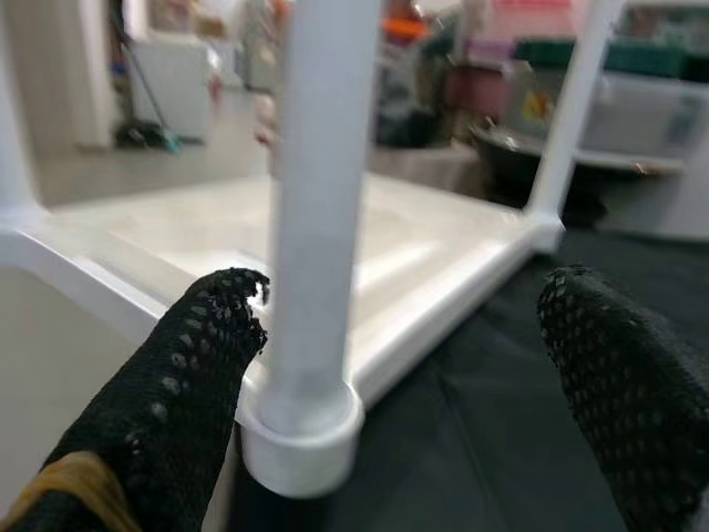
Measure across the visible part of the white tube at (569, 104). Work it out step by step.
True span: about 3.4 cm
Edge pixels: (559, 102), (587, 110)
Span in the image = sqrt((587 - 559)^2 + (110 - 102)^2) = 29 px
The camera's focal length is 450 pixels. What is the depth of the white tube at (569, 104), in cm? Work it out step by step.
Distance = focal length * true span / span in the image = 450 * 3.4 / 29 = 52.8 cm
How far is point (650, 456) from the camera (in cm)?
6.5
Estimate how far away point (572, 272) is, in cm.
9.3
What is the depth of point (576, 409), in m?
0.08
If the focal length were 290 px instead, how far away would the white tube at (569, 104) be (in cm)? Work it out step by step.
Distance = focal length * true span / span in the image = 290 * 3.4 / 29 = 34.0 cm
